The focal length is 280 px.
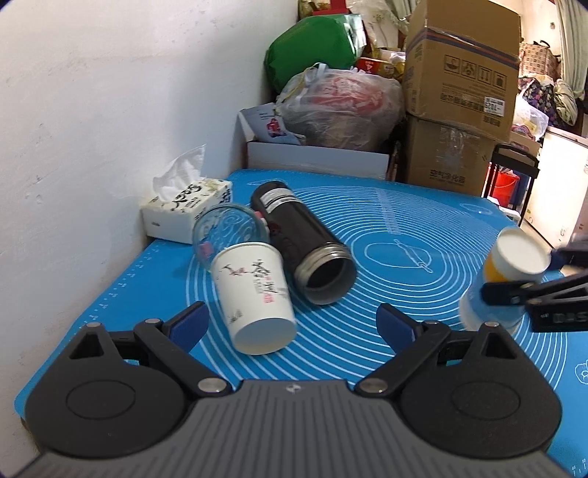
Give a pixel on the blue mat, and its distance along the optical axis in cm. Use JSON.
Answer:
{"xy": [404, 235], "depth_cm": 40.1}

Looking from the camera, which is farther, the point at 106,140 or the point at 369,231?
the point at 369,231

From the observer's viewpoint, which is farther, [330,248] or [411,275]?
[411,275]

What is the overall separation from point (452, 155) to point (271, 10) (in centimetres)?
73.7

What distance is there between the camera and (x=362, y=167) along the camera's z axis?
631mm

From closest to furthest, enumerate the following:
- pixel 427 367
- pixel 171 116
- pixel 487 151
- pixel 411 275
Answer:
pixel 427 367, pixel 411 275, pixel 171 116, pixel 487 151

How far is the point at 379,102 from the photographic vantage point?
2.106 feet

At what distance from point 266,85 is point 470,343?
920 mm

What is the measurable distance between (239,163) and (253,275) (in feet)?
1.80

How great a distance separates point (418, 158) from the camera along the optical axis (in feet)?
2.16

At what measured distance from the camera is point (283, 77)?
2.415 ft

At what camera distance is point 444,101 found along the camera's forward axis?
0.49m

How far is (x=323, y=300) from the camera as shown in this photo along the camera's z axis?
0.853 ft

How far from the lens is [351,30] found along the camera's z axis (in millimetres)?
685

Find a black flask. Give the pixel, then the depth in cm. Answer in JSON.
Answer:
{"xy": [300, 242], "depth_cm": 26.3}

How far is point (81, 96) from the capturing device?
0.633 ft

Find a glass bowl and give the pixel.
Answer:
[228,227]

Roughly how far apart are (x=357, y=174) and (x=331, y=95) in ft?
0.75

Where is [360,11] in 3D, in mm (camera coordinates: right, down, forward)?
(312, -1092, 939)

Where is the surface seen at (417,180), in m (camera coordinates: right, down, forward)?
(0.334, -0.163, 0.683)

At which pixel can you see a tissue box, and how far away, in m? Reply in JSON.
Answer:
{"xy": [183, 205], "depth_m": 0.337}
